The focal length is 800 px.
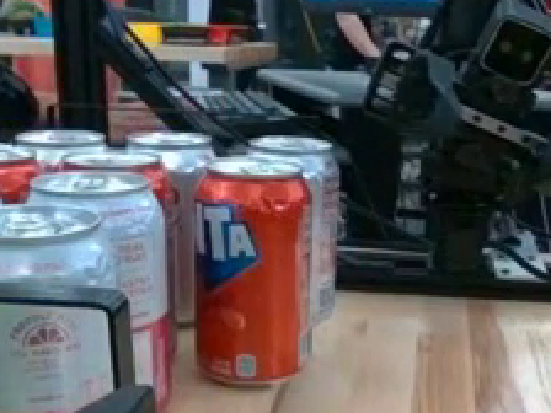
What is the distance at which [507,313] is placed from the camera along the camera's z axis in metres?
0.670

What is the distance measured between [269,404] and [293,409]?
6.7cm

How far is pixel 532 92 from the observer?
0.591 meters

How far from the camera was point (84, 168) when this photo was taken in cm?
43.5

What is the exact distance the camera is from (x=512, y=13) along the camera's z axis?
1.881ft

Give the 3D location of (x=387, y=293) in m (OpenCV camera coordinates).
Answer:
(0.106, 0.082, 0.727)

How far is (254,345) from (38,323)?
16.8 centimetres

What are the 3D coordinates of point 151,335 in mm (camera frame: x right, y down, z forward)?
(-61, 65, 403)

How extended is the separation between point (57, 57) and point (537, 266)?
494 mm

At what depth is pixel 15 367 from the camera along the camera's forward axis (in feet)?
1.004

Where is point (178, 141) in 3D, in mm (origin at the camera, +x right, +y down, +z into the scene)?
(-62, -42, 545)

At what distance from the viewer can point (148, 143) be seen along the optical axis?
53.3 centimetres

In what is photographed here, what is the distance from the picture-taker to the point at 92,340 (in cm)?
31.9

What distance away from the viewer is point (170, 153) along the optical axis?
49.9 cm

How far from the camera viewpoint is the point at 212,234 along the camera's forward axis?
43.8cm

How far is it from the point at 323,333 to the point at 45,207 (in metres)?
0.329
